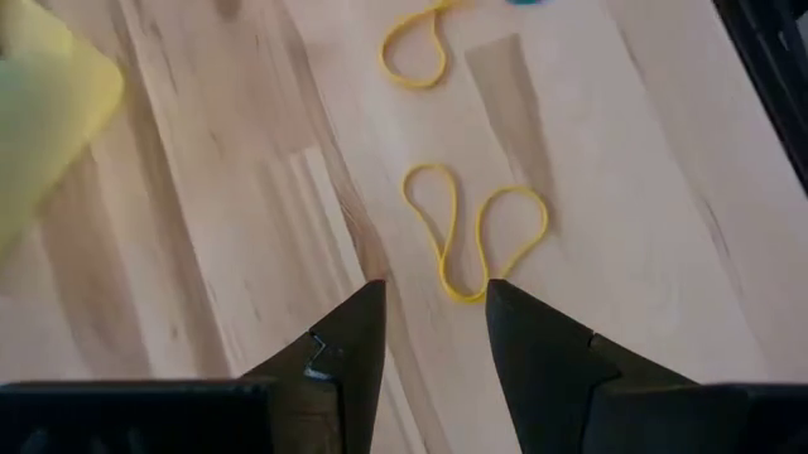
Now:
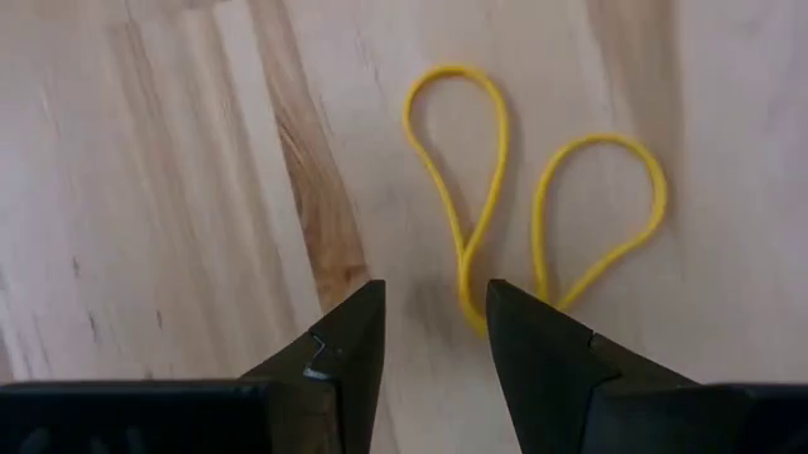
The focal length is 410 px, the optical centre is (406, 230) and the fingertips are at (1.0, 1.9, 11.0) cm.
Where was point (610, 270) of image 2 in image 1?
[521, 260]
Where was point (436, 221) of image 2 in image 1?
[425, 243]
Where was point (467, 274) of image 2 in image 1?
[444, 268]
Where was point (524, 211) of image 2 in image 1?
[471, 232]
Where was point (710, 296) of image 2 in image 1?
[584, 271]
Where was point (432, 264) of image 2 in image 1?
[425, 266]
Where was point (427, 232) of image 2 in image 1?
[421, 249]
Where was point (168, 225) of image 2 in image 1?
[290, 261]
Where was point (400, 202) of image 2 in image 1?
[406, 236]
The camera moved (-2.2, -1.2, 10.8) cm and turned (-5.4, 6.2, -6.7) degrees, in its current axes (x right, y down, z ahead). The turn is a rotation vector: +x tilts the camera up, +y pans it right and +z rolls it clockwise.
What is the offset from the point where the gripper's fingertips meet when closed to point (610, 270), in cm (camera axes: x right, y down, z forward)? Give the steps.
Same point in image 1: (521, 260)
Lens distortion: small
Without the rotation = (521, 260) rotated by (5.4, -6.2, 6.7) degrees = (472, 231)
Shift in x = 472 - 610 = -138 px
Pixels from centre = 472 - 406 = 66 px
Depth = (focal length · move right - pixels from centre · move ahead) / shift = (410 · (-2.2) - 66 · 10.8) / (-138) = (-902 - 712.8) / (-138) = -1614.8 / (-138) = 11.7 cm
Right of the camera = (x - centre x) · depth / focal length = (610 - 406) · 11.7 / 410 = 5.8 cm
Down from the camera = (y - centre y) · depth / focal length = (270 - 230) · 11.7 / 410 = 1.1 cm
From the fingertips = (right, down, depth) - fingertips = (5.8, 1.1, 11.7) - (1.0, 1.9, 11.0) = (4.8, -0.8, 0.7) cm
If I closed now, would that point be between the fingertips? maybe
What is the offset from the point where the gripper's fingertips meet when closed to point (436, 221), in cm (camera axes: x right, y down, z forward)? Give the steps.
Same point in image 1: (425, 243)
Lens distortion: small
Without the rotation = (425, 243) rotated by (5.4, -6.2, 6.7) degrees = (381, 204)
Shift in x = 381 - 436 = -55 px
Pixels from centre = 381 - 406 = -25 px
Depth = (focal length · move right - pixels from centre · move ahead) / shift = (410 · (-2.2) - (-25) · 10.8) / (-55) = (-902 - (-270)) / (-55) = -632 / (-55) = 11.5 cm
Right of the camera = (x - centre x) · depth / focal length = (436 - 406) · 11.5 / 410 = 0.8 cm
Down from the camera = (y - centre y) · depth / focal length = (221 - 230) · 11.5 / 410 = -0.3 cm
From the fingertips = (right, down, depth) - fingertips = (0.8, -0.3, 11.5) - (1.0, 1.9, 11.0) = (-0.2, -2.2, 0.5) cm
If I closed now, would that point be between the fingertips? no
